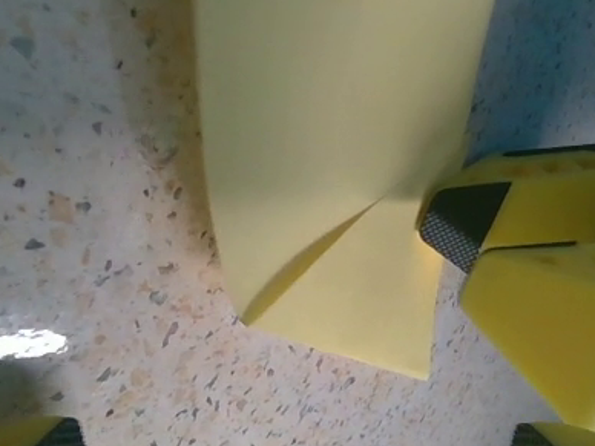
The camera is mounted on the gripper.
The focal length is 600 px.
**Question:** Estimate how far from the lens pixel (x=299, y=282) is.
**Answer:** About 133 millimeters

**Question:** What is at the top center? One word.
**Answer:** Paper

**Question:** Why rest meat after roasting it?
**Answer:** To keep it juicy

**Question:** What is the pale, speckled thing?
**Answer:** It is a hard, terrazzo-like surface.

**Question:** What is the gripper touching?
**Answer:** It appears to be touching the right edge of a yellow sheet of paper.

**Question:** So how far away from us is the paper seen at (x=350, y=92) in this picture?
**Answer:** About 123 millimeters

